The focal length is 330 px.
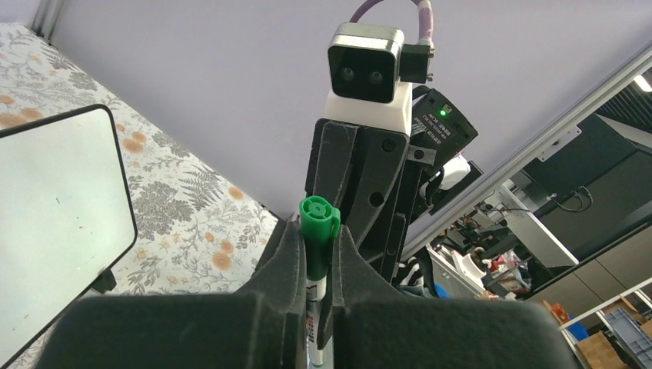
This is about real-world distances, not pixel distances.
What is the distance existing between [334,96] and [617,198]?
483.5 cm

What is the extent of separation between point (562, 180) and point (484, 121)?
1.020 feet

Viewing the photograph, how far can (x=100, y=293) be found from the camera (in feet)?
1.420

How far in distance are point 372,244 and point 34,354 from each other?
399 mm

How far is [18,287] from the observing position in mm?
316

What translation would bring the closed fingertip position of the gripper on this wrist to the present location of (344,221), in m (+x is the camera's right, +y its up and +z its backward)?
(0.012, 0.000, -0.037)

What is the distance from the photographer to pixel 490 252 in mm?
1457

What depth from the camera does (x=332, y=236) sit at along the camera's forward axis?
0.123 meters

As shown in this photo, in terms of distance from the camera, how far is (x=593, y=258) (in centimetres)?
424.4

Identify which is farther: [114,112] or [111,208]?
[114,112]

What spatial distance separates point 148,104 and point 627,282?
17.765 ft

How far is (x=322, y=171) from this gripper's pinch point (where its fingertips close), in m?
0.056

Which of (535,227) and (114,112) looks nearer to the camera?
(114,112)

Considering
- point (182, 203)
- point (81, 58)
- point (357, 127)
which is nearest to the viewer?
point (357, 127)

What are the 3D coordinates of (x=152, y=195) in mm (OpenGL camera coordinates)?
(-328, -14, -616)

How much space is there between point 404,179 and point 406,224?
0.030m

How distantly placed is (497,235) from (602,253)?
3949 mm

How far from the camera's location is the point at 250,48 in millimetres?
740

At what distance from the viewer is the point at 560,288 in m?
4.502

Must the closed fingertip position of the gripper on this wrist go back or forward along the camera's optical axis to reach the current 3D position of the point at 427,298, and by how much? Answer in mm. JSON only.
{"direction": "back", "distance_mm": 115}

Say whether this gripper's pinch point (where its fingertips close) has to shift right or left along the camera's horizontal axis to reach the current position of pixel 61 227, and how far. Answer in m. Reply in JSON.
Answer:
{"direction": "left", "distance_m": 0.288}

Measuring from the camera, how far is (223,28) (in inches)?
28.62

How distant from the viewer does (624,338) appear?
123.70 inches

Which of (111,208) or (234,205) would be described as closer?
(111,208)

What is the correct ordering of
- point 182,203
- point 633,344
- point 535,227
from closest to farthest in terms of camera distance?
1. point 182,203
2. point 535,227
3. point 633,344

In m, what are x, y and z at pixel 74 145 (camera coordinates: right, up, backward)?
(-0.281, 0.047, -0.363)

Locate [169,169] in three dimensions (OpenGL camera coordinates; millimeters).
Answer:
(-333, 39, -694)
